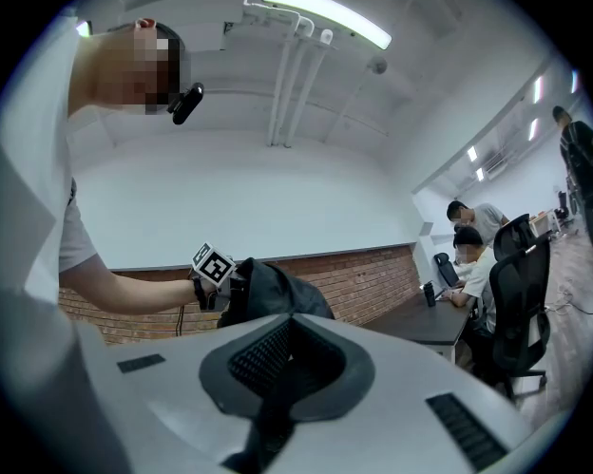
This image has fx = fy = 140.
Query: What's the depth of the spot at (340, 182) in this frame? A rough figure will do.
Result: 156 cm
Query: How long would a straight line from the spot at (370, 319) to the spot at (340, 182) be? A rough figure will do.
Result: 146 cm
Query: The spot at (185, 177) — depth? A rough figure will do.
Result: 102 cm
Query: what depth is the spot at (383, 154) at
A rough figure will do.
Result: 204 cm
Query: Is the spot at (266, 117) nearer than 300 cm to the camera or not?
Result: yes
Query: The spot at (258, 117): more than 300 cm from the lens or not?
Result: no
